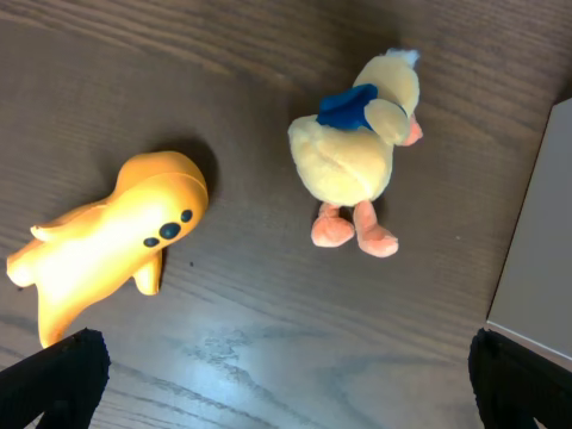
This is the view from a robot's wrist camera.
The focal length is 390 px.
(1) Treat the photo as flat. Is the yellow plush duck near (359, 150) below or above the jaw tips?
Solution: Above
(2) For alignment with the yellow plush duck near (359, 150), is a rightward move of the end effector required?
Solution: Yes
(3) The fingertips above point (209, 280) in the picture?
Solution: No
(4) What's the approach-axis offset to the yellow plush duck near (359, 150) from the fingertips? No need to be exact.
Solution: About 7 in
